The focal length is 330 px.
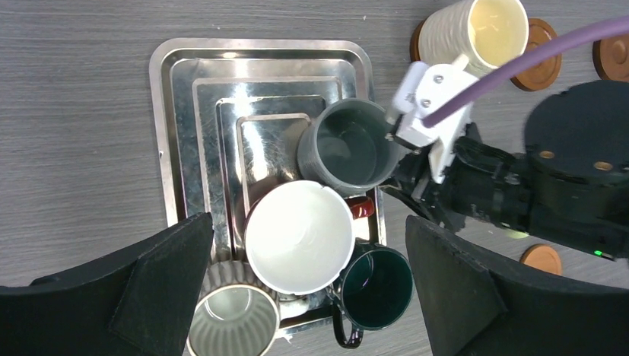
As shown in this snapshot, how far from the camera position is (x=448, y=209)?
263 millimetres

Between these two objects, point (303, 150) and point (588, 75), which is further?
point (588, 75)

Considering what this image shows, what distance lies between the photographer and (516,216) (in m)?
0.228

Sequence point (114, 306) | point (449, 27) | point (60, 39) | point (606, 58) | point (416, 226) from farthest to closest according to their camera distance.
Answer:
point (606, 58) → point (449, 27) → point (60, 39) → point (416, 226) → point (114, 306)

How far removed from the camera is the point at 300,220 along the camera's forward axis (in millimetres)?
342

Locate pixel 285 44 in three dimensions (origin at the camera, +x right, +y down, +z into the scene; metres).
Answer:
(-0.034, -0.157, 0.386)

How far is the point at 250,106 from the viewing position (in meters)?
0.382

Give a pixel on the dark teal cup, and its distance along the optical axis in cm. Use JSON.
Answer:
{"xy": [377, 288], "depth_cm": 40.6}

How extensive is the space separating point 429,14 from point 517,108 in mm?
205

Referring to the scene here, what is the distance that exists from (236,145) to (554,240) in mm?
308

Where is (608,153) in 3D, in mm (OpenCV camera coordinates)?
(133, -11, 147)

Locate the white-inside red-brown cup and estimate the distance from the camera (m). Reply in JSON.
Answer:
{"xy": [300, 237], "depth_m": 0.343}

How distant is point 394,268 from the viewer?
381 mm

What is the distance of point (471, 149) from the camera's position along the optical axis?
24.9 centimetres

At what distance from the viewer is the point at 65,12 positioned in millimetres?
323

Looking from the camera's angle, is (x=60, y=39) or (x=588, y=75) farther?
(x=588, y=75)

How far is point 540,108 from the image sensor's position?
0.566 feet

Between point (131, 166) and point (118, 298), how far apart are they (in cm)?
30.9

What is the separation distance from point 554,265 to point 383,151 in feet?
1.340

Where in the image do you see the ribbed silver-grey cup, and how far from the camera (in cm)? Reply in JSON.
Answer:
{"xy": [233, 325], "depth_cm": 36.0}
